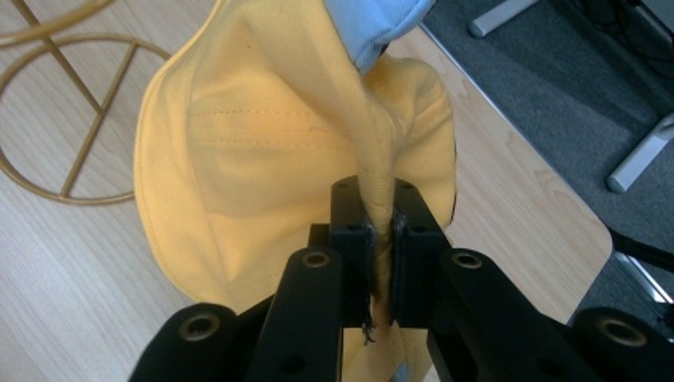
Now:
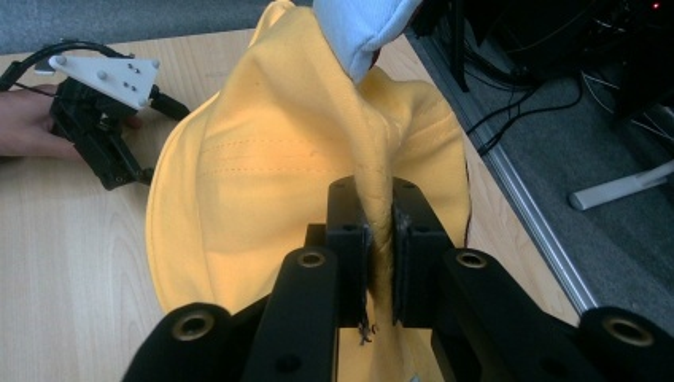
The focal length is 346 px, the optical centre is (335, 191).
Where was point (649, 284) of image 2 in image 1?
[548, 90]
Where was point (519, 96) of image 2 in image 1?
out of view
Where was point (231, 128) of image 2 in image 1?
moved
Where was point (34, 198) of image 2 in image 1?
out of view
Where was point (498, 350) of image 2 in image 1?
on the gripper
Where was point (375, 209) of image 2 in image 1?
moved
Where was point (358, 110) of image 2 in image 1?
moved
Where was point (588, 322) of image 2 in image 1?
on the gripper
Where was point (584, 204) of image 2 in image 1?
[483, 29]
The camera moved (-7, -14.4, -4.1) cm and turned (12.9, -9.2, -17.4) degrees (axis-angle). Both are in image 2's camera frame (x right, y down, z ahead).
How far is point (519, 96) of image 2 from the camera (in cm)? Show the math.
In image 1: out of view, so can't triangulate
Depth by eye ≈ 151.7 cm
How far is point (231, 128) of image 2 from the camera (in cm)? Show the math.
In image 1: it moved, so can't triangulate
Depth by eye ≈ 14.5 cm
